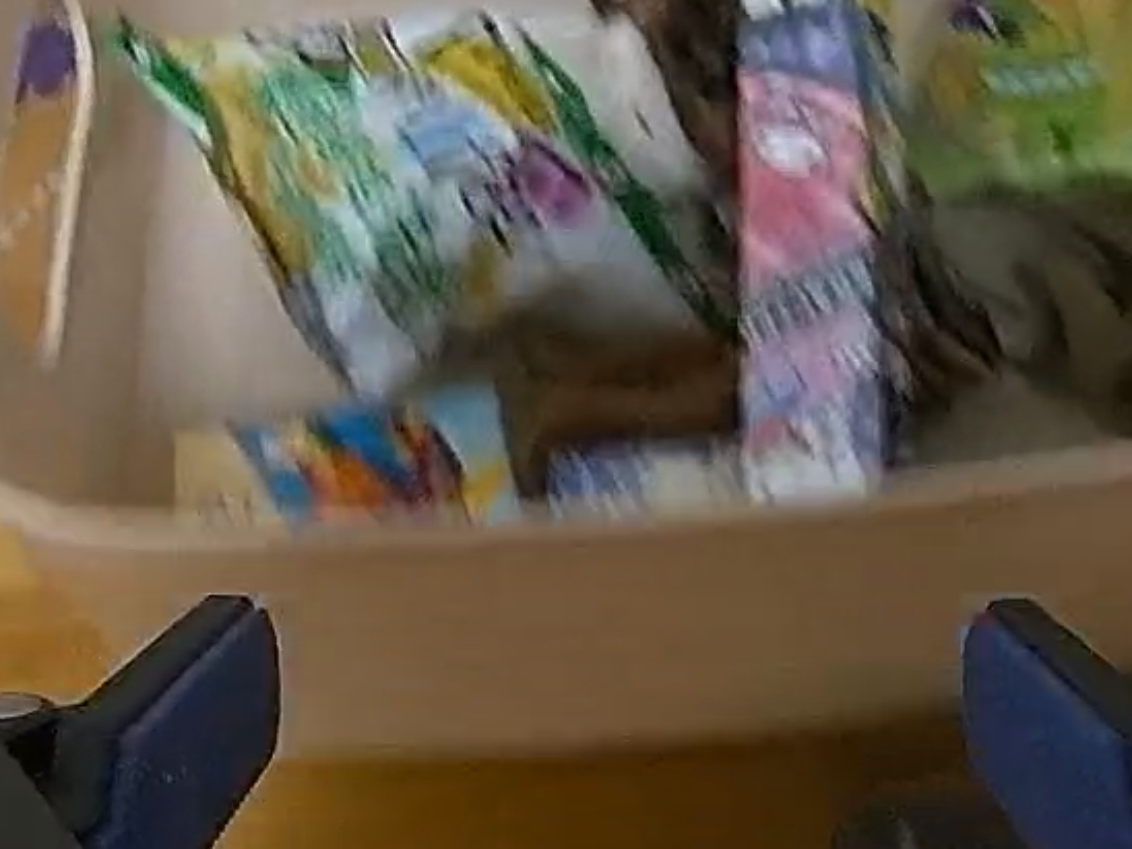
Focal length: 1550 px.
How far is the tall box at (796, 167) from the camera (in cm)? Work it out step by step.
True size ≈ 3.0 cm
Endpoints: (736, 168), (895, 166)
Size in the image = √((895 - 736)² + (168 - 166)²) = 159 px
Distance from the camera = focal length · true size / size in the image = 1550 · 3.0 / 159 = 29.2 cm
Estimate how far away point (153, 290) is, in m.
0.309
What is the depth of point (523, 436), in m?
0.302
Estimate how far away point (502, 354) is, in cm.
30.6
